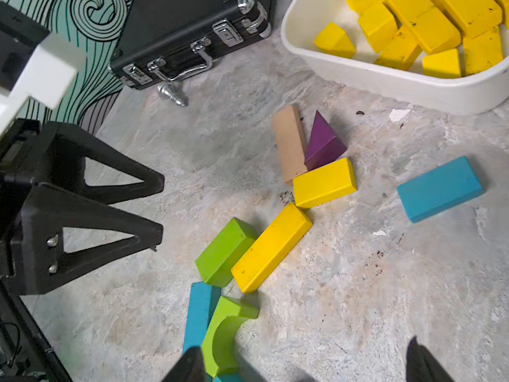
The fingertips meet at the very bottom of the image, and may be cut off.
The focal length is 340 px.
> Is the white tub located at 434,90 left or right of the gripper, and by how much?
right 105 millimeters
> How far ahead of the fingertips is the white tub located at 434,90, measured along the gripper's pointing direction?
203 millimeters
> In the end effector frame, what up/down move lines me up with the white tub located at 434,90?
up 20 millimeters
